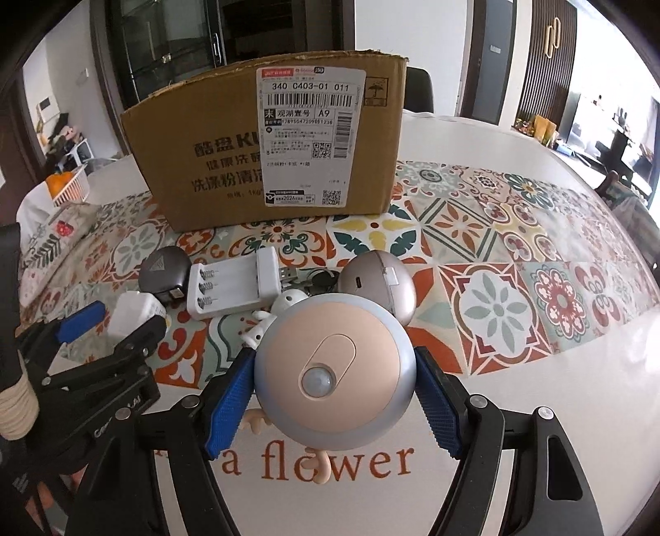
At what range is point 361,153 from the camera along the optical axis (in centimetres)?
19.4

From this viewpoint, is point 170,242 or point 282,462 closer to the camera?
point 282,462

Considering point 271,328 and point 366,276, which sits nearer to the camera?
point 271,328

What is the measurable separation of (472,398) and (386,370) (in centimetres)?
3.5

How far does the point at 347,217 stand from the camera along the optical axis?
0.247 meters

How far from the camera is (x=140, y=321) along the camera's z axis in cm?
14.9

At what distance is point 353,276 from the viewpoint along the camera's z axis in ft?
0.554

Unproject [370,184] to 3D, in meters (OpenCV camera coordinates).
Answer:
(0.034, -0.092, 0.220)

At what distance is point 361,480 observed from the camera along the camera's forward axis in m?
0.116

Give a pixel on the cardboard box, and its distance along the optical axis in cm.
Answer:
(198, 136), 16.0 cm

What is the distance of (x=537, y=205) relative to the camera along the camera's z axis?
27.3 cm

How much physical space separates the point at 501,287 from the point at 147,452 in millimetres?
259

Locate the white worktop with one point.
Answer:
(543, 381)

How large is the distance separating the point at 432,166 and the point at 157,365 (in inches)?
15.59

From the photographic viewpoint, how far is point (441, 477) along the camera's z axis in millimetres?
111

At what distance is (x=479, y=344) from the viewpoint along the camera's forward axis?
6.41 inches

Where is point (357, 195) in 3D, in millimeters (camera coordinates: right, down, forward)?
(22, -84, 230)

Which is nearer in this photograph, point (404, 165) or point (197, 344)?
point (197, 344)

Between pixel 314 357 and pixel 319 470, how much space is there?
6.6 centimetres
